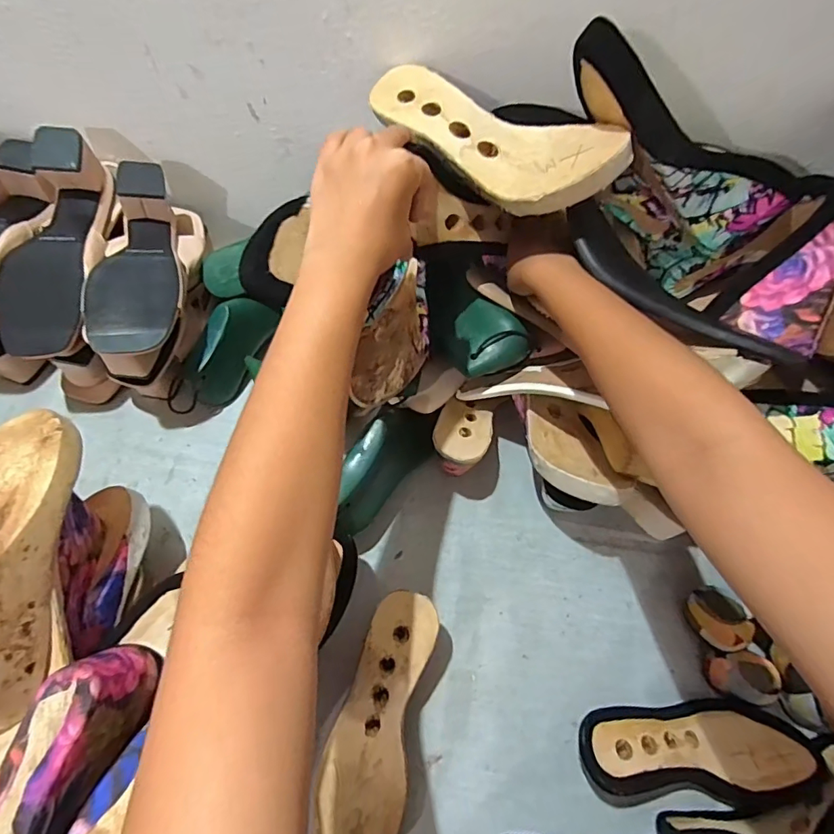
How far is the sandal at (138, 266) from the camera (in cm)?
54.4
